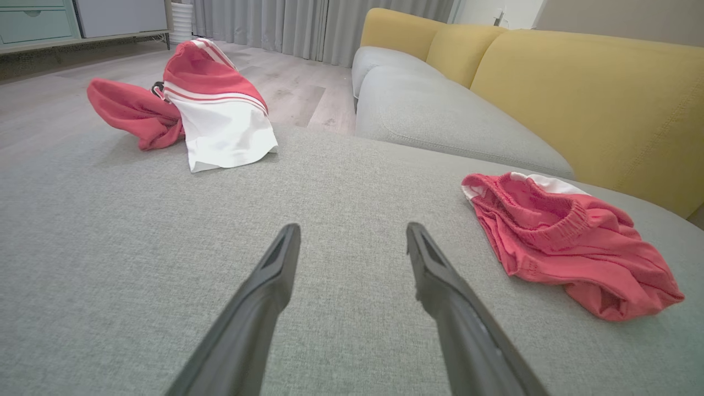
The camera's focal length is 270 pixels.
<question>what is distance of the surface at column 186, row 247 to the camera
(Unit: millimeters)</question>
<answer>197</answer>
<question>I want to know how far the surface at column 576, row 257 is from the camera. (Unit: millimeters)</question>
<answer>227</answer>
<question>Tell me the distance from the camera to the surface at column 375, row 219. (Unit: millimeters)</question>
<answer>257</answer>
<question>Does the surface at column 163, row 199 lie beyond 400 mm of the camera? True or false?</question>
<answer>False</answer>
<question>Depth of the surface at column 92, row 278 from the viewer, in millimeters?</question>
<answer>167</answer>
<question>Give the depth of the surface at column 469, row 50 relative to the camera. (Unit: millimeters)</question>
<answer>1587</answer>
